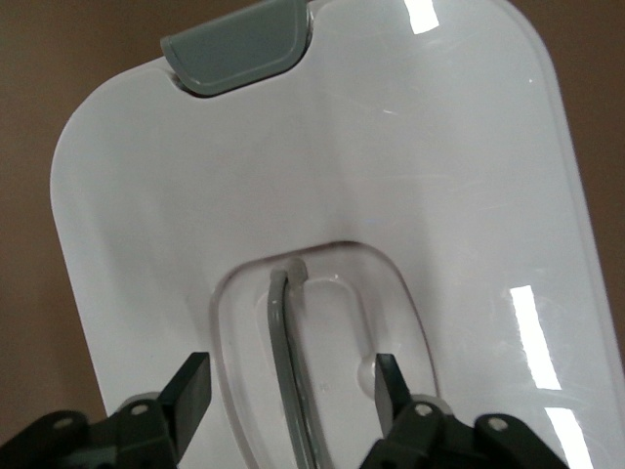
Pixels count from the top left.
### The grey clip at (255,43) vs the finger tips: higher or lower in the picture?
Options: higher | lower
higher

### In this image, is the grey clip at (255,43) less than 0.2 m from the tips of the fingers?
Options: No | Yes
Yes

